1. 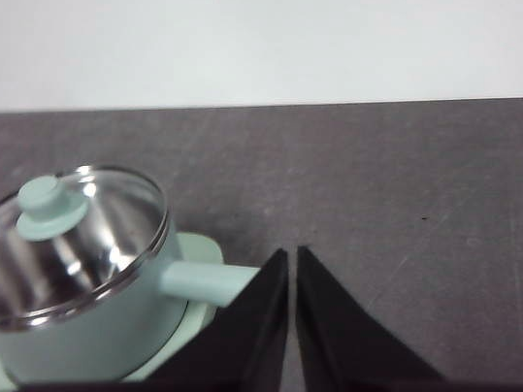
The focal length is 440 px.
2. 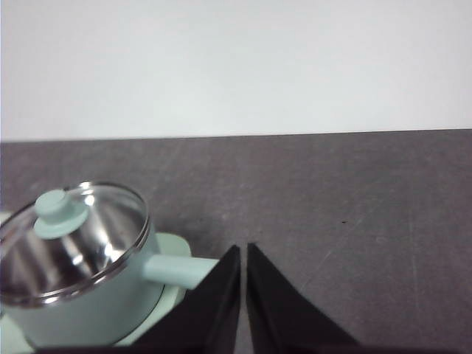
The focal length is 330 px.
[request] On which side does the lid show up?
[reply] left
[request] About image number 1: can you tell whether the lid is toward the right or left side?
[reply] left
